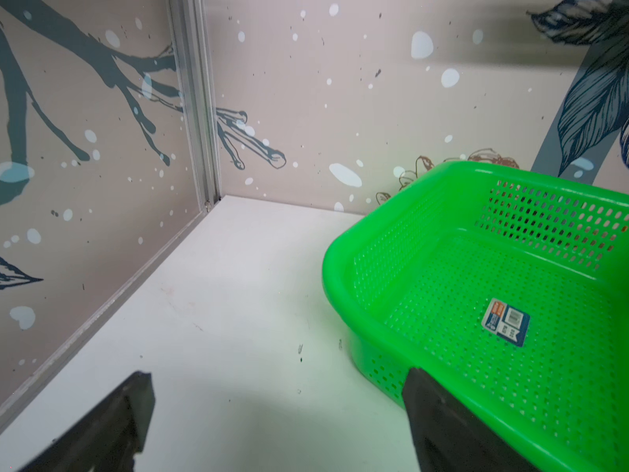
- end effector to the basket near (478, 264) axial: 23cm
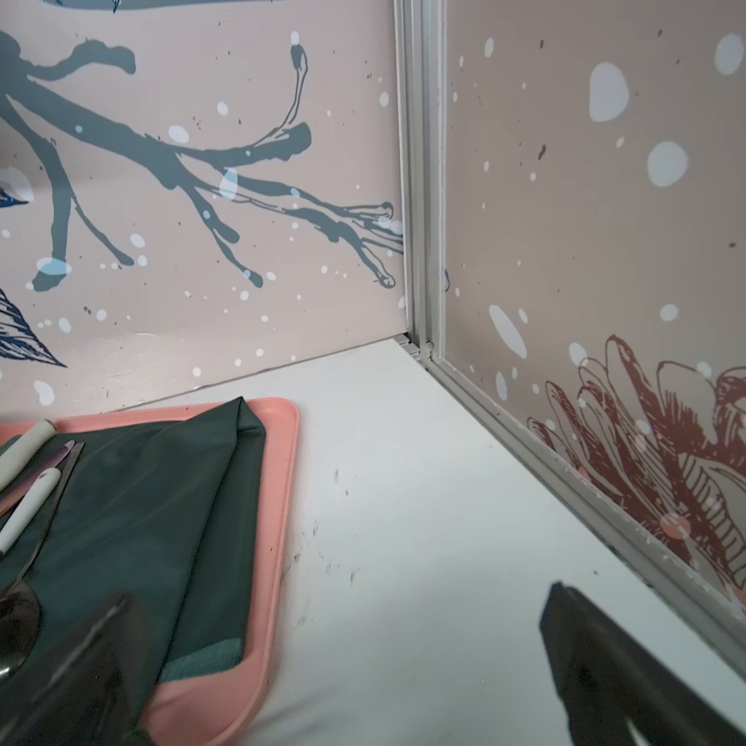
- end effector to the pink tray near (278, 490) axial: 19cm
